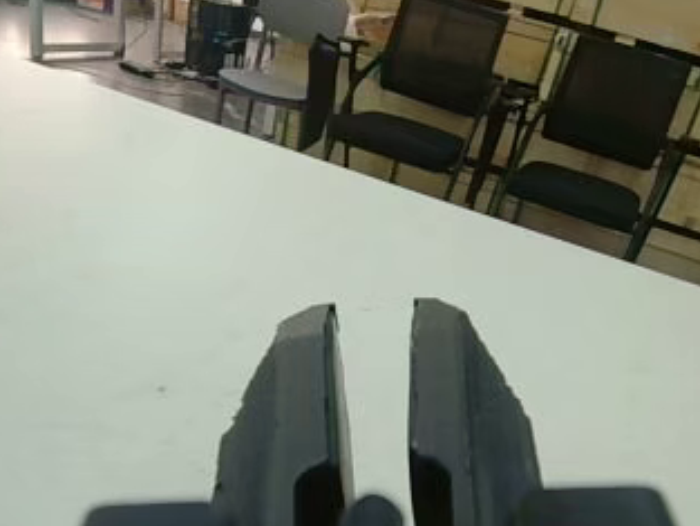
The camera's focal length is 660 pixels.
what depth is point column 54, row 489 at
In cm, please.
21.8 cm
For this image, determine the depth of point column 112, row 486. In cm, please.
22.3 cm
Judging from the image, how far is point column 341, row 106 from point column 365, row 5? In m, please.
0.706 m
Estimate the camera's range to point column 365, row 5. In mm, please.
2978 mm
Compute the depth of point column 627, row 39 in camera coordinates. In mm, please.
2442 mm
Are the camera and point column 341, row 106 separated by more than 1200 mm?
yes
